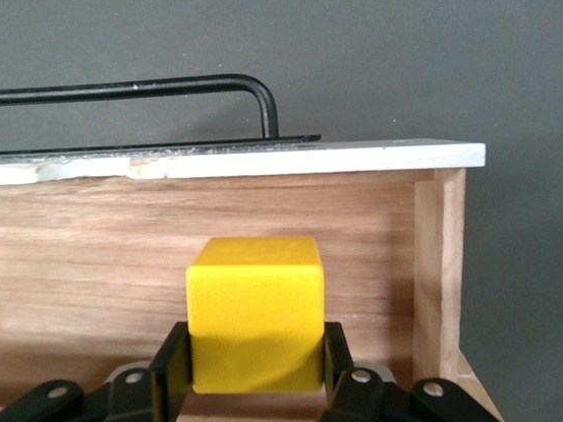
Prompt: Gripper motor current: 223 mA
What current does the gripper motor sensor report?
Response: The gripper motor sensor reports a current of 223 mA.

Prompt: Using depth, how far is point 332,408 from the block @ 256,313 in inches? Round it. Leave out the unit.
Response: 2

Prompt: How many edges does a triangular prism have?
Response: A triangular prism has nine edges.

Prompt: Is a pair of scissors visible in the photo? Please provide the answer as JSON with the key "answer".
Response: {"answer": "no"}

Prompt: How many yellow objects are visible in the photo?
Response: There is one yellow object visible.

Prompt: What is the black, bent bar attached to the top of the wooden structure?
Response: It is a handle.

